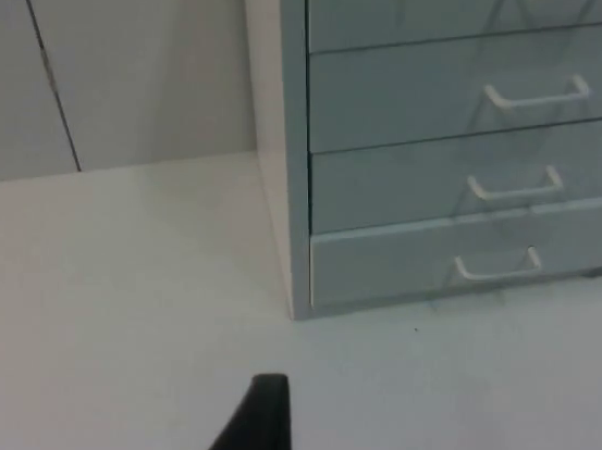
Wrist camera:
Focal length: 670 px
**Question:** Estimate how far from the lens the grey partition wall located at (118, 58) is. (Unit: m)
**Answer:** 0.665 meters

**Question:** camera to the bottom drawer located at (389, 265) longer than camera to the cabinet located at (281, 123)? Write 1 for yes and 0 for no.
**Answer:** 1

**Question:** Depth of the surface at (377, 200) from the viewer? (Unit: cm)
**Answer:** 49.8 centimeters

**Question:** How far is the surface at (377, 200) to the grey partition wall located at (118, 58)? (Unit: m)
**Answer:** 0.324 meters

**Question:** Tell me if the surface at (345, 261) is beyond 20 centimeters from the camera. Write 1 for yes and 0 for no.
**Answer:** 1

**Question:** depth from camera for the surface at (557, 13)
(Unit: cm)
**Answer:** 41.7 centimeters

